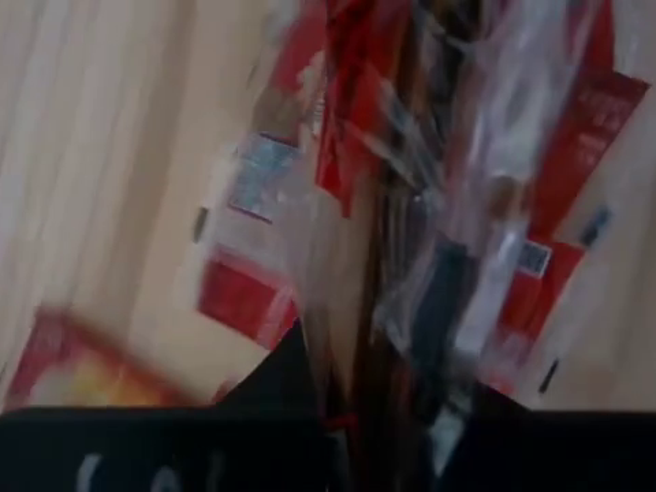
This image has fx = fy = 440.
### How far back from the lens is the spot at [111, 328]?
11.2 inches

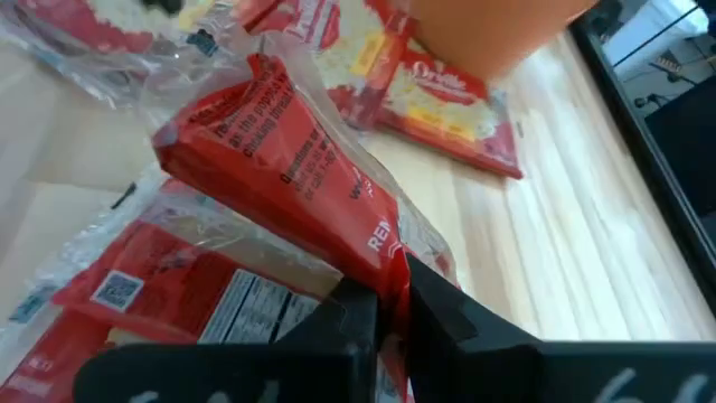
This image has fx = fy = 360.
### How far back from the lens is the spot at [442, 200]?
10.4 inches

